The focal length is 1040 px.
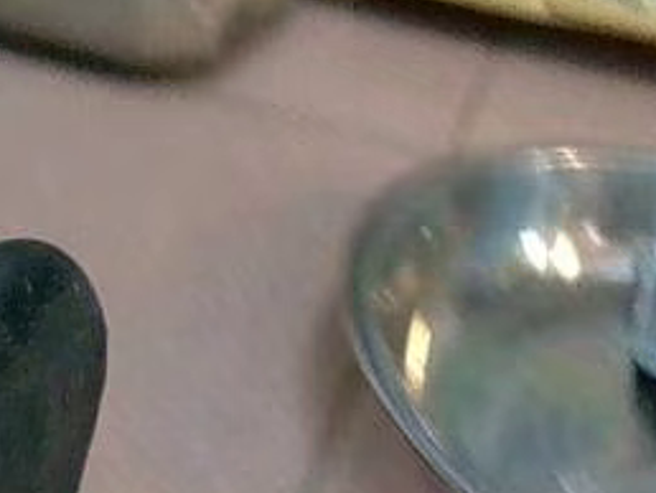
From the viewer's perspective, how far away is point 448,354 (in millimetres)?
213

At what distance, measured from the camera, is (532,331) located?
0.734 feet

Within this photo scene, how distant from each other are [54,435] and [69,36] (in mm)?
232

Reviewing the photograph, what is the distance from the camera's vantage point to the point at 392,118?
316 millimetres

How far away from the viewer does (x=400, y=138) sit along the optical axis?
0.306 metres

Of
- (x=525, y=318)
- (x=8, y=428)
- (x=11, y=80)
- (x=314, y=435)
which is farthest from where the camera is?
(x=11, y=80)

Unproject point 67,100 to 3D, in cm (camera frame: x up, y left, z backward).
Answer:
(4.1, 7.3, -29.1)

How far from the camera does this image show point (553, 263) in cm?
23.6

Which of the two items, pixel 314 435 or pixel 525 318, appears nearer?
pixel 314 435

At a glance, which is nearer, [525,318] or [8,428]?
[8,428]

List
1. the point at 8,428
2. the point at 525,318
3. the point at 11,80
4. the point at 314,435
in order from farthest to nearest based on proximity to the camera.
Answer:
the point at 11,80, the point at 525,318, the point at 314,435, the point at 8,428

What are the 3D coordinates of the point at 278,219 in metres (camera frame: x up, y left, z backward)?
(0.007, 0.012, -0.257)

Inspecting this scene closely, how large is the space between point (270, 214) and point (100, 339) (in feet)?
0.517

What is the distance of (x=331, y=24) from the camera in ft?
1.211

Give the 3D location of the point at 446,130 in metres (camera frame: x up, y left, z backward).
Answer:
(0.035, -0.037, -0.314)

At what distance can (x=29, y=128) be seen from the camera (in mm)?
274

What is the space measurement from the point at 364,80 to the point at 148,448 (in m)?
0.181

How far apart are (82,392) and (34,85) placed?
21.7 cm

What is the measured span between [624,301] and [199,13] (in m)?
0.145

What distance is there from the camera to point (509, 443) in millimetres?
198

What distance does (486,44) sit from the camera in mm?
379

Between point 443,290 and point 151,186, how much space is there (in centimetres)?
8.3
